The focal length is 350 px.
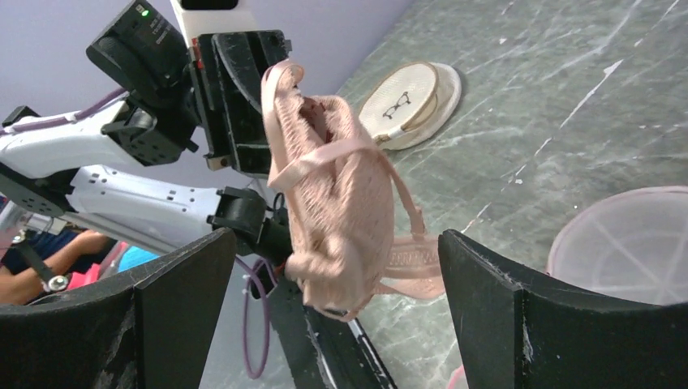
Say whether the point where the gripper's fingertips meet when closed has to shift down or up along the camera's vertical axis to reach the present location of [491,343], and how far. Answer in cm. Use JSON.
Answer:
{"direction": "down", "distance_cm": 2.2}

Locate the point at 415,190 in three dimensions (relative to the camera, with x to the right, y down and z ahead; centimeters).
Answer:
(9.2, -0.4, 49.5)

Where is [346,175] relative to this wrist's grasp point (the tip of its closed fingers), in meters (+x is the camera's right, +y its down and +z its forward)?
(0.004, -0.026, 0.000)

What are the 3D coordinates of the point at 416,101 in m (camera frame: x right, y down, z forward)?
(0.100, -0.139, 0.534)

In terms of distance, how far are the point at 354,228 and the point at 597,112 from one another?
36.4cm

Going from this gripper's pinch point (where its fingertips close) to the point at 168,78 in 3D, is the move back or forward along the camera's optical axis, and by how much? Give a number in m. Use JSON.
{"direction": "forward", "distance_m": 0.141}

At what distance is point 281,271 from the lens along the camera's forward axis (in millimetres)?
584

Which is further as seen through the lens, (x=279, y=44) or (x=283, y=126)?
(x=279, y=44)

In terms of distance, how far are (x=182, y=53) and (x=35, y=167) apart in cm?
28.4

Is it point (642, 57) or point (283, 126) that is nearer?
point (283, 126)

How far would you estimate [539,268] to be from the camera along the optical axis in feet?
1.104

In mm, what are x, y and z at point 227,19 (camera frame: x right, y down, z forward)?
(-88, -124, 249)

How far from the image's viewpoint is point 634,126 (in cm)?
34.4

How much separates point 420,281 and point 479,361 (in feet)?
0.534

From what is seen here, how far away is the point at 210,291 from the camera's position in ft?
0.402

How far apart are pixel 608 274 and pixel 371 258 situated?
0.838 ft

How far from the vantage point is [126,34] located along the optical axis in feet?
0.870

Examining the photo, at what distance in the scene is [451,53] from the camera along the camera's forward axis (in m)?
0.597

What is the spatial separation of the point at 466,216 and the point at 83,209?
20.36 inches

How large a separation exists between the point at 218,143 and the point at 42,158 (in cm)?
29.4

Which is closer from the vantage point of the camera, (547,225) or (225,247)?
(225,247)

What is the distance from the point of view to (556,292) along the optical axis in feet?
0.250

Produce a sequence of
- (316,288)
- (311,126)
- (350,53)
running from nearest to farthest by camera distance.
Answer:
(316,288), (311,126), (350,53)

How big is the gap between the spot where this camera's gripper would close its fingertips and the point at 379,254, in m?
0.026

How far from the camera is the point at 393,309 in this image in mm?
420

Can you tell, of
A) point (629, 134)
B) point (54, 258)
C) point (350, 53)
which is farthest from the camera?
point (54, 258)

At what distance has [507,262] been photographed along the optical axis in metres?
0.100
